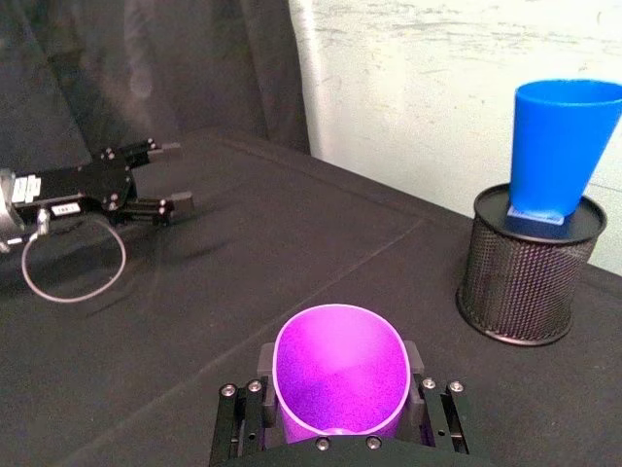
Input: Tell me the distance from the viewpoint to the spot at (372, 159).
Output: about 0.960 meters
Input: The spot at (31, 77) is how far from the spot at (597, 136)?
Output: about 0.813 meters
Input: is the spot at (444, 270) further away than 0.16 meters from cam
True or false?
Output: true
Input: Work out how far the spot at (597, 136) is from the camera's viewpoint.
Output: about 0.228 meters
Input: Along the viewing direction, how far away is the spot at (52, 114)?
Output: about 0.695 meters
